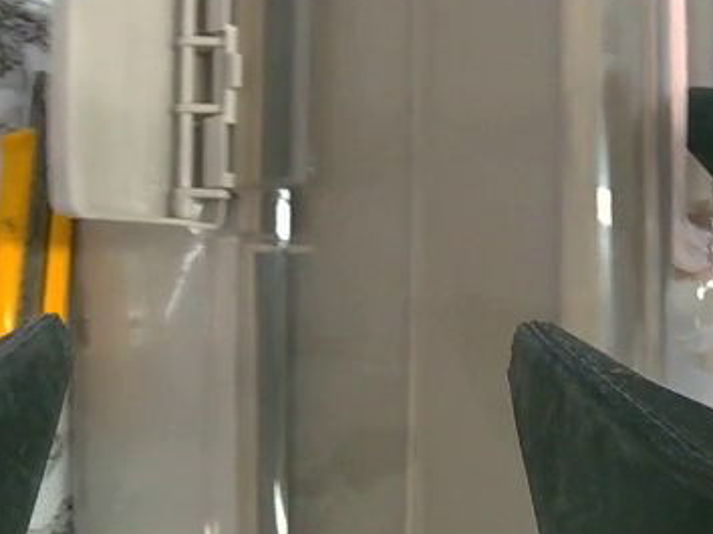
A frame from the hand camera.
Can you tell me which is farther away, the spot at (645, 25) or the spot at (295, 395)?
the spot at (295, 395)
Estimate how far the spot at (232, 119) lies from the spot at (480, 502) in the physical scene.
5.0 inches
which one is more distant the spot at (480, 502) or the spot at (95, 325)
the spot at (95, 325)
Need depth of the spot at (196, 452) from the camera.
9.8 inches
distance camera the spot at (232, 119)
9.0 inches
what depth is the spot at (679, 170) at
8.6 inches
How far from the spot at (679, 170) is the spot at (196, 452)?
6.5 inches
